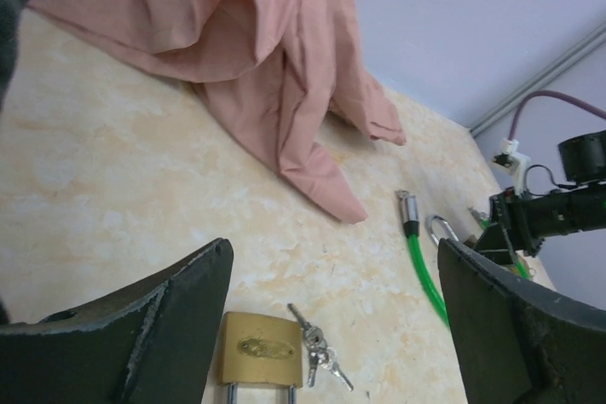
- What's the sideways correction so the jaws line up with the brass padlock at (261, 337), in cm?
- Approximately 5.5 centimetres left.
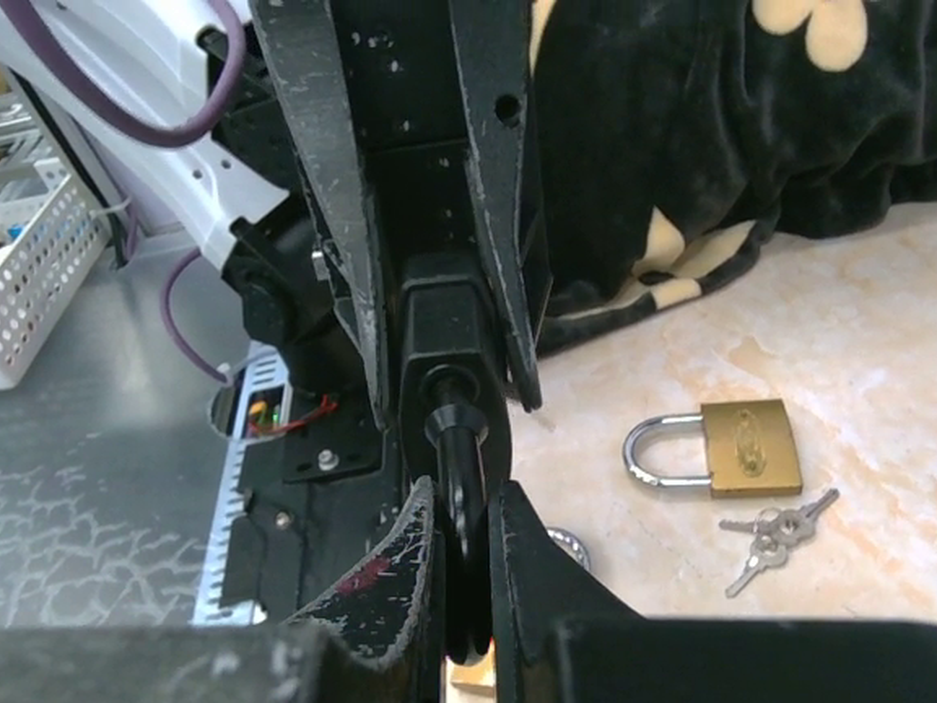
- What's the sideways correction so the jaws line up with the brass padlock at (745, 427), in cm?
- Approximately 15.4 centimetres right.
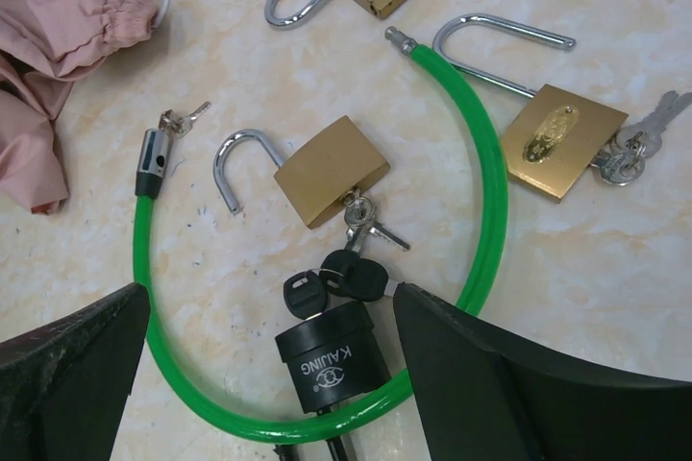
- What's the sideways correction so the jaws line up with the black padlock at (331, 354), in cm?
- Approximately 3.0 centimetres right.
